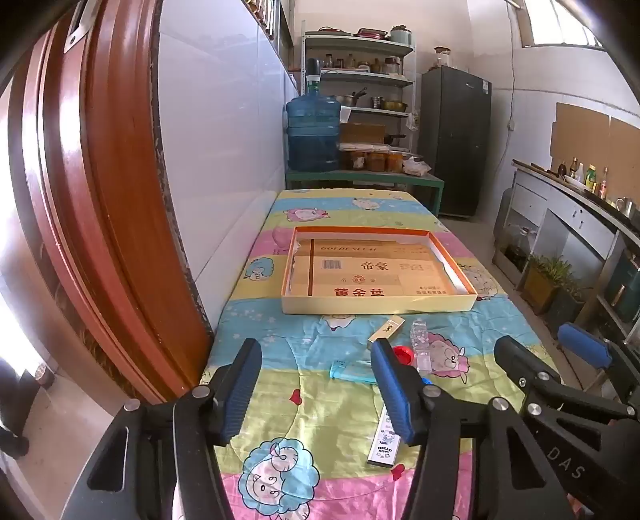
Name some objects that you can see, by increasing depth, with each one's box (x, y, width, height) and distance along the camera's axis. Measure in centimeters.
white rectangular box: [368, 406, 32, 62]; 18.0 cm
beige small box: [368, 315, 37, 32]; 30.1 cm
shallow cardboard box: [281, 226, 197, 89]; 32.6 cm
beige small box: [281, 226, 197, 88]; 42.1 cm
blue water jug: [286, 58, 55, 114]; 99.1 cm
shallow cardboard box: [339, 123, 46, 21]; 110.1 cm
black metal cabinet: [418, 66, 74, 151]; 148.1 cm
metal pot: [382, 100, 26, 12]; 168.5 cm
metal pot: [334, 87, 33, 20]; 173.1 cm

